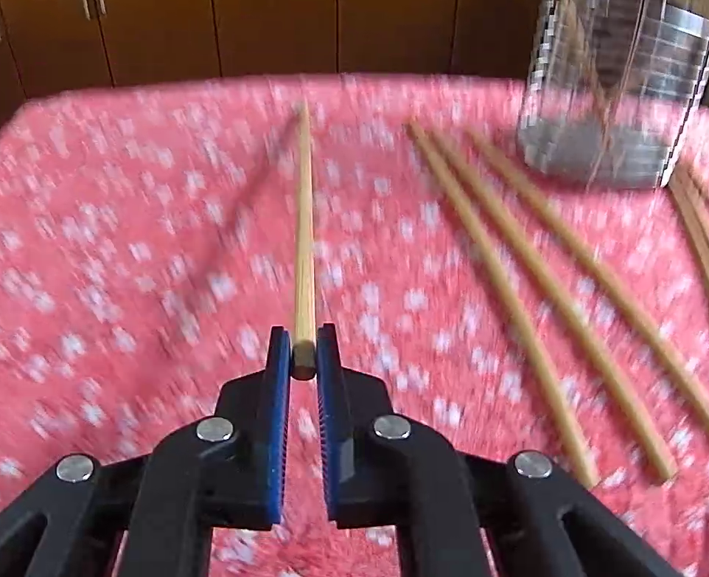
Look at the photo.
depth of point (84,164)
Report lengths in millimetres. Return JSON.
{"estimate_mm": 268}

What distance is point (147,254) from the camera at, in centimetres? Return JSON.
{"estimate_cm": 22.0}

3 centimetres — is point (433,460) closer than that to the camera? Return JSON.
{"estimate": false}

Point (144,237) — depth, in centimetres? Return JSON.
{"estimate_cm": 22.8}

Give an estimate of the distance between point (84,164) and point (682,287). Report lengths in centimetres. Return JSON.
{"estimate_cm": 39.9}

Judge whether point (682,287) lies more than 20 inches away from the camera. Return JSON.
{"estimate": false}

